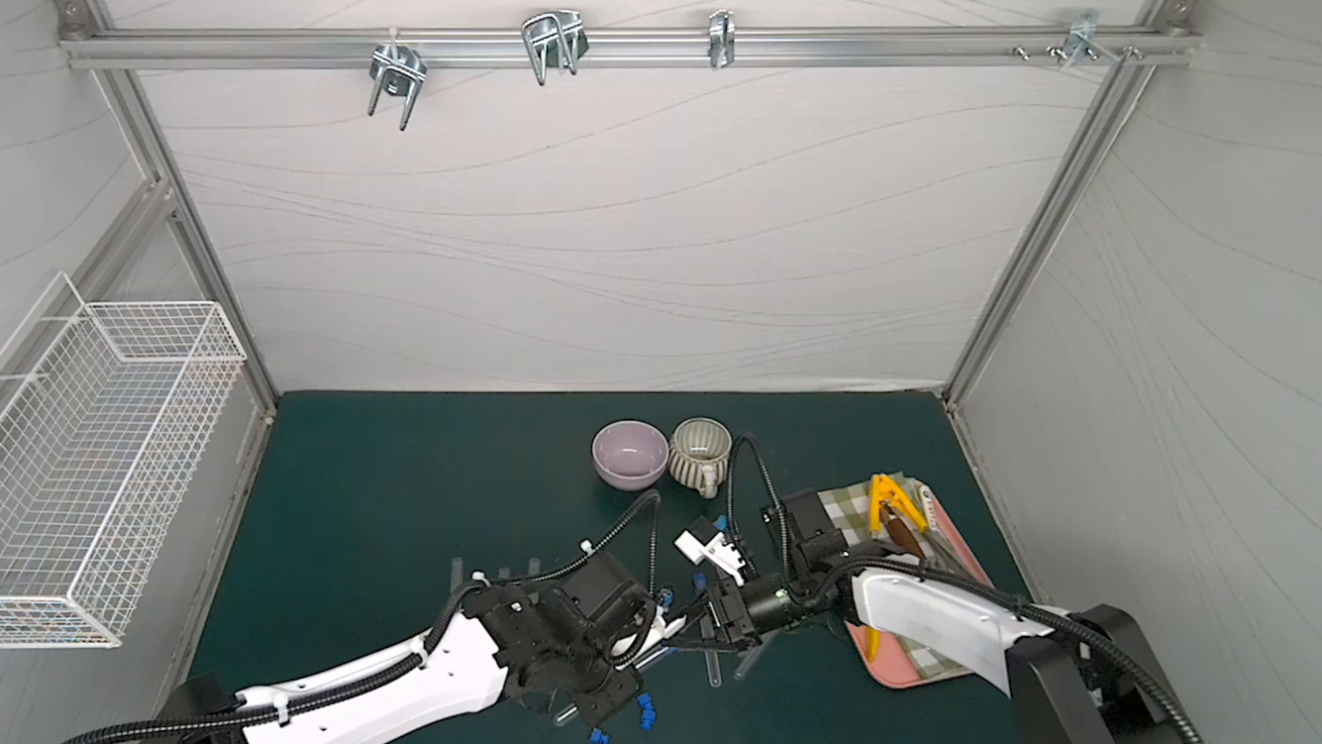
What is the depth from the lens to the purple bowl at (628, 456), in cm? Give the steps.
True size ~ 11.7 cm
Edges: (590, 456), (667, 456)
Apparent size = 667 - 590 = 77 px
Focal length ~ 720 px
Distance from the camera = focal length * true size / apparent size = 720 * 11.7 / 77 = 109.4 cm
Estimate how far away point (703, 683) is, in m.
0.911
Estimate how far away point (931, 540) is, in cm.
102.9
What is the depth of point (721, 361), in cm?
123.3
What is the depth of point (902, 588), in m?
0.616
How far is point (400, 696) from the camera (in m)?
0.487
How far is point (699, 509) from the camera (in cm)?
109.7
